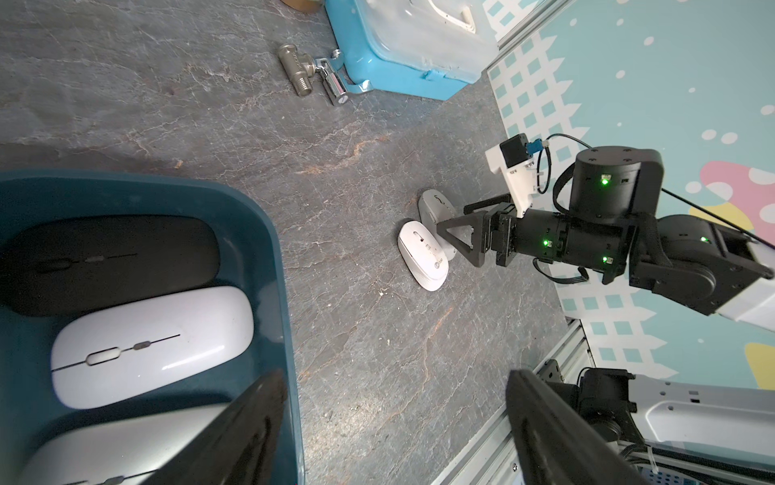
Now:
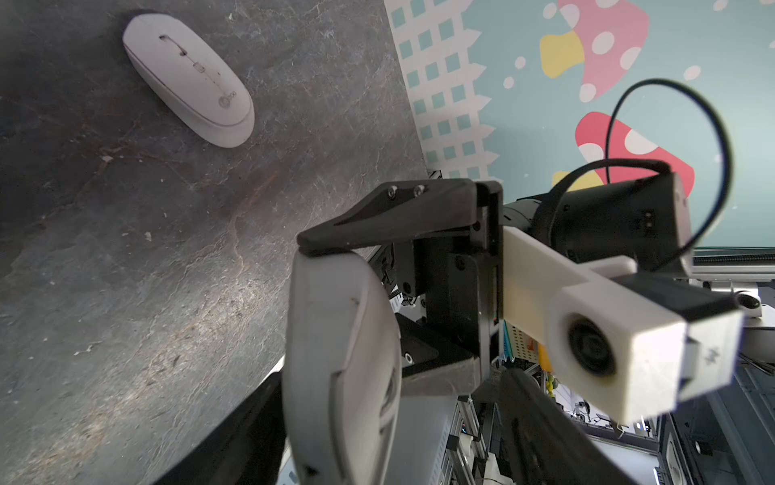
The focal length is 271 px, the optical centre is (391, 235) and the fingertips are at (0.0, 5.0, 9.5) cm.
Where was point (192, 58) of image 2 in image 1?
[425, 242]
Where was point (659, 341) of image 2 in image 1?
out of view
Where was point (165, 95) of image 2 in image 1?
[409, 261]
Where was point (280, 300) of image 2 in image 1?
[446, 414]
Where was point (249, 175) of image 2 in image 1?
[437, 309]
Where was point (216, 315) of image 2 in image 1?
[410, 410]
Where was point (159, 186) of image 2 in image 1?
[397, 311]
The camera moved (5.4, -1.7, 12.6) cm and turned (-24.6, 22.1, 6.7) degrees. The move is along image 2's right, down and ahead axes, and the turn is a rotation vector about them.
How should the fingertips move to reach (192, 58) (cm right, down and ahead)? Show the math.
Match in image 1: (425, 242)
Lens distortion: small
Corrected for the turn = (425, 242) rotated by (24.6, -22.1, -6.7) degrees = (308, 118)
Disparity in x = 308 - 192 = 116 px
Pixels from centre = 308 - 391 = -83 px
Depth = (focal length * move right - pixels from centre * move ahead) / disparity = (271 * 5.4 - (-83) * 12.6) / 116 = (1463.4 - (-1045.8)) / 116 = 2509.2 / 116 = 21.6 cm
Right of the camera ≈ -15.9 cm
Down from the camera ≈ -13.2 cm
From the fingertips = (right, down, depth) - fingertips = (-15.9, -13.2, 21.6) - (0.0, 5.0, 9.5) = (-15.9, -18.2, 12.1) cm
Between the fingers? no
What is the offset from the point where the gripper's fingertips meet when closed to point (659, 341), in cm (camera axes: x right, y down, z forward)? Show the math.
Match in image 1: out of view, so can't triangulate
Depth ≈ 7.6 cm
Right of the camera ≈ 7.5 cm
Down from the camera ≈ 2.8 cm
From the fingertips = (right, down, depth) - fingertips = (7.5, 2.8, 7.6) - (0.0, 5.0, 9.5) = (7.5, -2.2, -1.9) cm
Between the fingers? no
